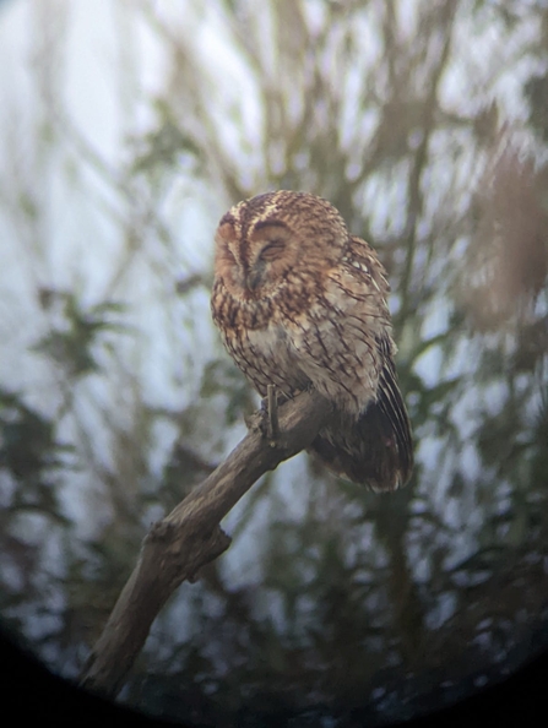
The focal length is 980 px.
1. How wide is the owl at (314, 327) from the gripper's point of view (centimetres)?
18.2 centimetres
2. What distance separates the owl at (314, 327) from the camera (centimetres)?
109.3 centimetres
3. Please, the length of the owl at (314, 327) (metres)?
0.350 metres
